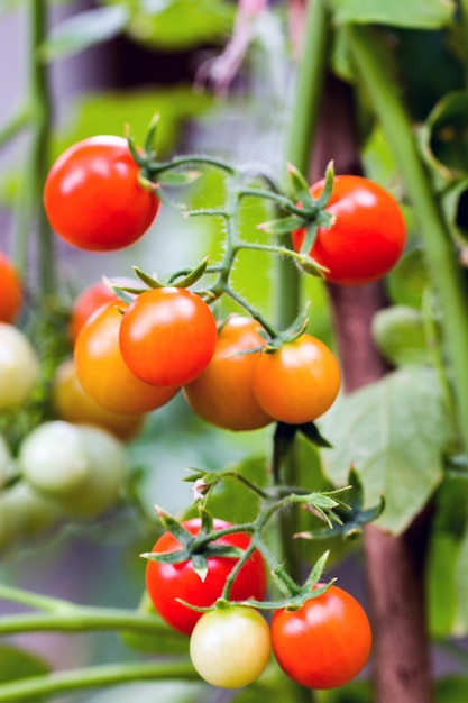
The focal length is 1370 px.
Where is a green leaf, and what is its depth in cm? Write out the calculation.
Pixel: (391, 443)
Edge pixels: (386, 529), (396, 371)
Size in the image = sqrt((396 - 386)^2 + (529 - 371)^2) = 158 px
True size ≈ 4.8 cm
Depth = focal length * true size / size in the image = 1370 * 4.8 / 158 = 41.6 cm
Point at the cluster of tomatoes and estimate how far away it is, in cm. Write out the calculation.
Pixel: (247, 631)
Edge pixels: (146, 575), (364, 665)
Size in the image = sqrt((364 - 146)^2 + (665 - 575)^2) = 236 px
True size ≈ 5.0 cm
Depth = focal length * true size / size in the image = 1370 * 5.0 / 236 = 29.0 cm
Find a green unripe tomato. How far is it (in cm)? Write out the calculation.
Pixel: (99, 474)
Edge pixels: (89, 517), (108, 432)
Size in the image = sqrt((108 - 89)^2 + (517 - 432)^2) = 87 px
True size ≈ 2.9 cm
Depth = focal length * true size / size in the image = 1370 * 2.9 / 87 = 45.7 cm
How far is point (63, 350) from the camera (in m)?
0.485
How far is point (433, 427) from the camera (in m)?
0.417
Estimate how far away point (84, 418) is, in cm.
46.3
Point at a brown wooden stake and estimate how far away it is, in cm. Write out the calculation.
Pixel: (360, 371)
Edge pixels: (329, 83), (410, 699)
Size in the image = sqrt((410 - 329)^2 + (699 - 83)^2) = 621 px
True size ≈ 19.1 cm
Depth = focal length * true size / size in the image = 1370 * 19.1 / 621 = 42.1 cm
